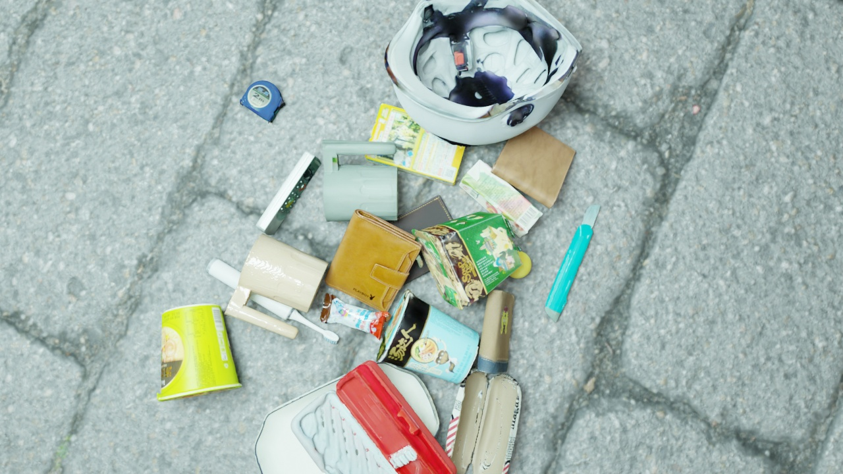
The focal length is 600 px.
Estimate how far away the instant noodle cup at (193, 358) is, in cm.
85.4
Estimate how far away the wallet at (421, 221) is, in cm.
89.5
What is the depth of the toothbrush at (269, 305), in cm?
89.0
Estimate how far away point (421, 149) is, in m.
0.882
